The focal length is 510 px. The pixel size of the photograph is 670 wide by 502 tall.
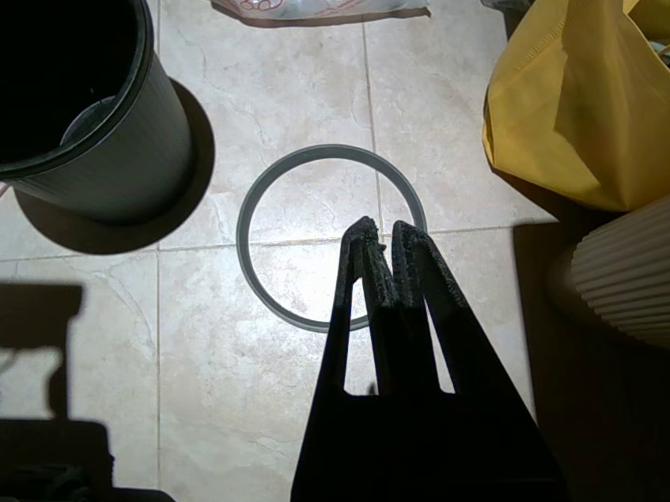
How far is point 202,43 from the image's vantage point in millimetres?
749

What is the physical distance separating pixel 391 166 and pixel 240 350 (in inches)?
12.73

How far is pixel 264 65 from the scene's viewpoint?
29.20 inches

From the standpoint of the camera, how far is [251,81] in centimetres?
73.7

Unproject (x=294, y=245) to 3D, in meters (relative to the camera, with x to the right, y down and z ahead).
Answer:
(-0.054, -0.008, 0.691)

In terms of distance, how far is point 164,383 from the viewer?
65.6 cm

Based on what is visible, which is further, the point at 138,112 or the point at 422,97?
the point at 422,97

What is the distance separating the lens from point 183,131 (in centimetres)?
64.5

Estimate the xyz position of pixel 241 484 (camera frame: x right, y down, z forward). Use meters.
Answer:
(-0.116, 0.290, 0.629)

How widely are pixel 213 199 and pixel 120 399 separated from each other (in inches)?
11.33

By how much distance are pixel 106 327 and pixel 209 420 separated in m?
0.18

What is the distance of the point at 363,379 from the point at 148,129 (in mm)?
387

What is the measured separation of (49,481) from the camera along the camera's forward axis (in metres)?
0.53

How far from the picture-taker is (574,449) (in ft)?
2.08

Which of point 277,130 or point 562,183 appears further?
point 277,130

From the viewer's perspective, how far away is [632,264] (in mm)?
472

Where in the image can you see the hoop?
[285, 206]

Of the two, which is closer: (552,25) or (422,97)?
(552,25)
